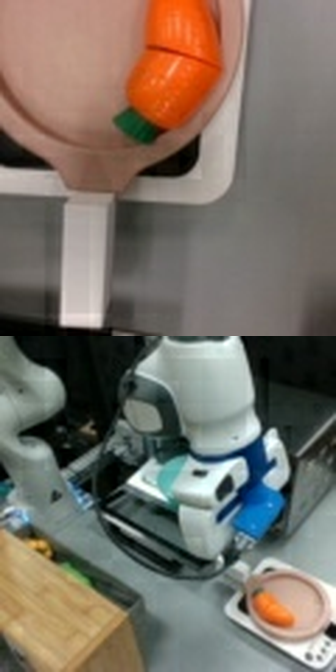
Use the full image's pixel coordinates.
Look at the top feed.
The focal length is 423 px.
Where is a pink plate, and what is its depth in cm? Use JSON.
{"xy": [62, 85], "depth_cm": 21.8}
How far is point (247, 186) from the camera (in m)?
0.267
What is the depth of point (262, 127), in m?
0.261
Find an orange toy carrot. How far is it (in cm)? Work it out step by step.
Position in the image: (174, 71)
Edges: (139, 62), (214, 85)
Size in the image = √((214 - 139)² + (85 - 62)²) = 78 px
True size ≈ 3.4 cm
Depth = focal length × true size / size in the image = 423 × 3.4 / 78 = 18.4 cm
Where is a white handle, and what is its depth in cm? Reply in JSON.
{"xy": [85, 258], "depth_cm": 19.3}
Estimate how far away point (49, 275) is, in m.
0.275
